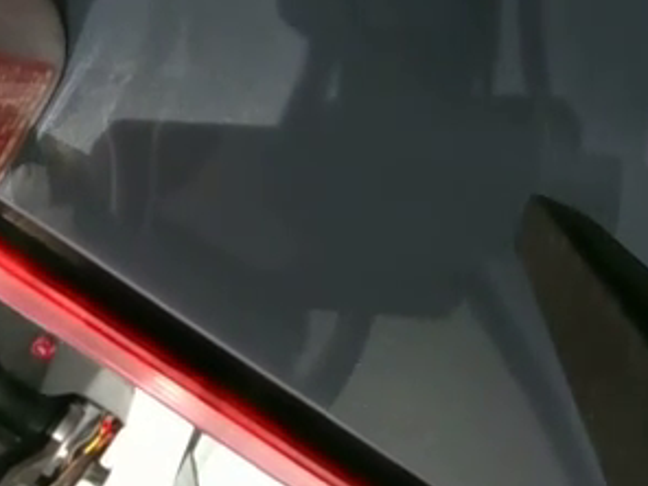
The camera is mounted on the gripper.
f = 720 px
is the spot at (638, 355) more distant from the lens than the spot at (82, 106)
No
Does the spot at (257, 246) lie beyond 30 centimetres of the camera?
No
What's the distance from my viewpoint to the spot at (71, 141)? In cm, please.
The scene depth at the spot at (71, 141) is 15.0 centimetres.
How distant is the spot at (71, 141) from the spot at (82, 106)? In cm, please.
The Euclidean distance from the spot at (82, 106) to the spot at (71, 141) measures 0.8 centimetres.
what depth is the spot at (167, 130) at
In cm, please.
Measured from the camera, the spot at (167, 130) is 15.2 centimetres away.
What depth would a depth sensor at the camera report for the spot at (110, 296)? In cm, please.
From the viewpoint of this photo, the spot at (110, 296) is 16.0 centimetres away.
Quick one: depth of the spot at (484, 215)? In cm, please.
From where the picture was taken, the spot at (484, 215) is about 16.2 centimetres away.
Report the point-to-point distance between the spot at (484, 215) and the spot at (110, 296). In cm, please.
Taking depth into account, the spot at (484, 215) and the spot at (110, 296) are 8.5 centimetres apart.
